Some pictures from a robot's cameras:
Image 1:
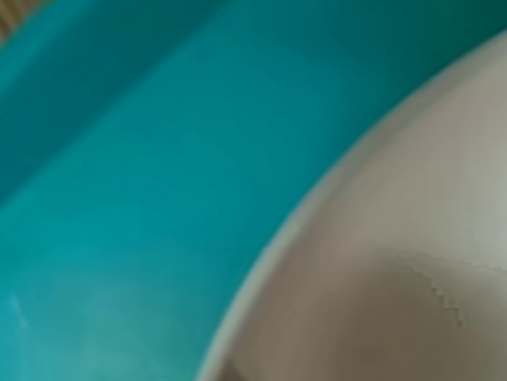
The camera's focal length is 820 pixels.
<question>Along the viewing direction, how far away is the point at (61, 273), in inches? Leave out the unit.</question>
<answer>5.6</answer>
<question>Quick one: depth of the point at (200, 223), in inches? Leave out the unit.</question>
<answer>5.3</answer>
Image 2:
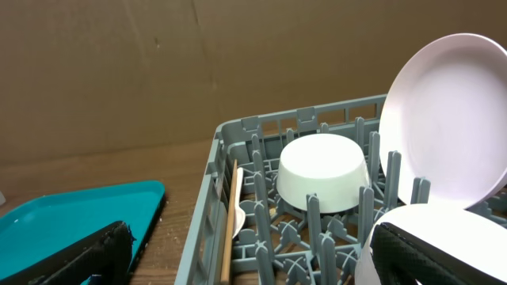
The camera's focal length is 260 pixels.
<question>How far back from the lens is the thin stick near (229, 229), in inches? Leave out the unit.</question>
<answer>11.7</answer>
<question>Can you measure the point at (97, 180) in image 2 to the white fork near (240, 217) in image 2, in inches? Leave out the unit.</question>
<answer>15.7</answer>
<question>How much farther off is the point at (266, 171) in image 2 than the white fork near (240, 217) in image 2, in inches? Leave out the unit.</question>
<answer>4.8</answer>
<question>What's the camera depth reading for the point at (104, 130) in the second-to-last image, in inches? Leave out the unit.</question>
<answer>5.3</answer>
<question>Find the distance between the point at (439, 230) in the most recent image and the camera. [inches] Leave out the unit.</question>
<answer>7.1</answer>
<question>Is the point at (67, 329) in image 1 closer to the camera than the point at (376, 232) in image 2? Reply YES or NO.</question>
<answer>NO</answer>
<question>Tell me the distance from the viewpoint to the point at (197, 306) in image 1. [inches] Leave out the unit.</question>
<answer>5.4</answer>
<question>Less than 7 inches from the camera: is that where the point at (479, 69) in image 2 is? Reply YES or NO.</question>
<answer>NO</answer>
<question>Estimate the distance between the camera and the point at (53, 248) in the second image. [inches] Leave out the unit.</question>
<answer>15.0</answer>
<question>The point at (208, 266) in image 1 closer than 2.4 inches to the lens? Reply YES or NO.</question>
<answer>NO</answer>
